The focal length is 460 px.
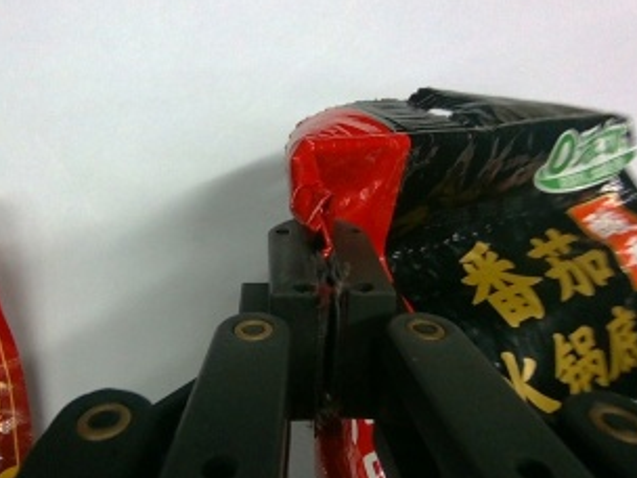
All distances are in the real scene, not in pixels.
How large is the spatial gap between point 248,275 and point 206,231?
0.02 metres

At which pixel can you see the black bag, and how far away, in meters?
[506,275], 0.128 meters

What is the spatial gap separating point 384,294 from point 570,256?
3.05 inches

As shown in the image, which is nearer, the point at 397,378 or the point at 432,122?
the point at 397,378

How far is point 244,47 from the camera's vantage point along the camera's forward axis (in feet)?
0.63

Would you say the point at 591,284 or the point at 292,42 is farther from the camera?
the point at 292,42

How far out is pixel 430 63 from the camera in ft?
0.68

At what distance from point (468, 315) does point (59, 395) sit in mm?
122

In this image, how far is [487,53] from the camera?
0.708 ft

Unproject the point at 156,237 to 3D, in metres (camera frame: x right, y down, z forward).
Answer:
(-0.057, 0.000, 0.155)

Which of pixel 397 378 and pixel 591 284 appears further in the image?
pixel 591 284

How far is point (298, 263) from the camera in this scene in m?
0.09

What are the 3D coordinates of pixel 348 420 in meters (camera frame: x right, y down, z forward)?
(0.006, 0.034, 0.087)

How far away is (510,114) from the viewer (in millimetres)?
123

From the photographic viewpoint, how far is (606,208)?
138 millimetres

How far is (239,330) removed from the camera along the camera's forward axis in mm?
73

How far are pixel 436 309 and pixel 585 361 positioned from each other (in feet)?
0.12

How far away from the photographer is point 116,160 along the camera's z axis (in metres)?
0.16
